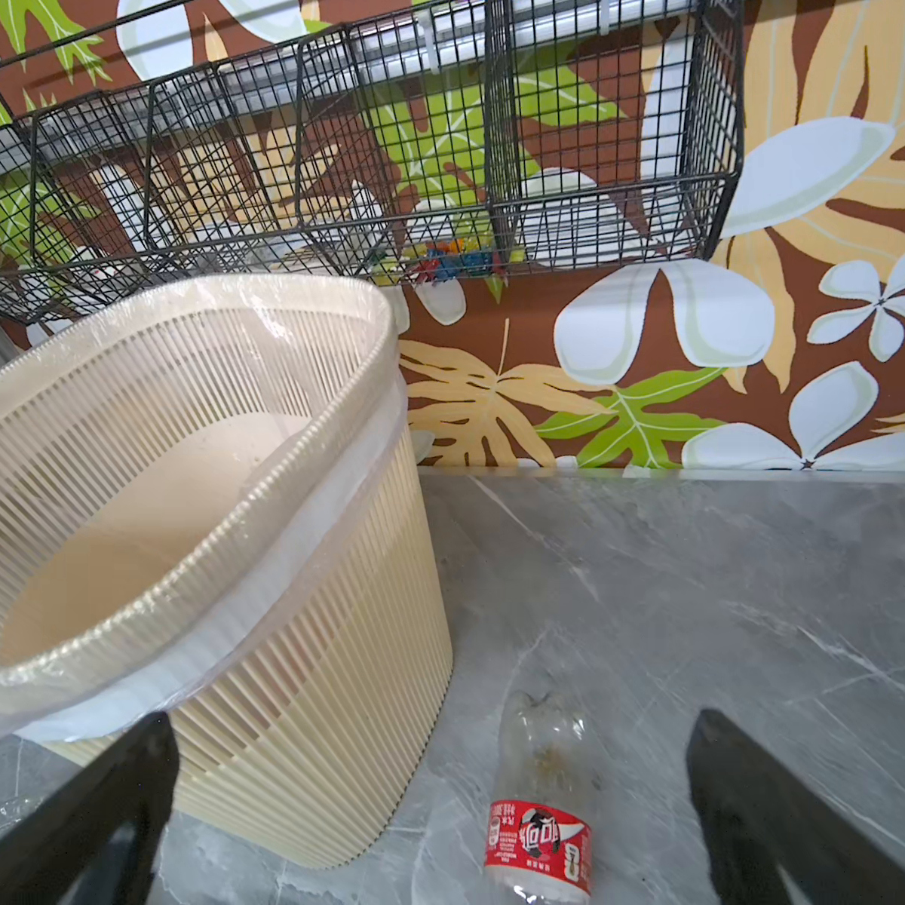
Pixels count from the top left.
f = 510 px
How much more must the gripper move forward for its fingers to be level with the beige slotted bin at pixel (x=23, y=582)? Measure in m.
~0.190 meters
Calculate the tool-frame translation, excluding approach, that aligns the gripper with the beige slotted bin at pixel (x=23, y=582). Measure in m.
Left: 0.249 meters, down: 0.125 meters
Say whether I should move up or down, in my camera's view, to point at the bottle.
Down
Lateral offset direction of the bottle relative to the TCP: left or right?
Right
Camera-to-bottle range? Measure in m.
~0.289 meters
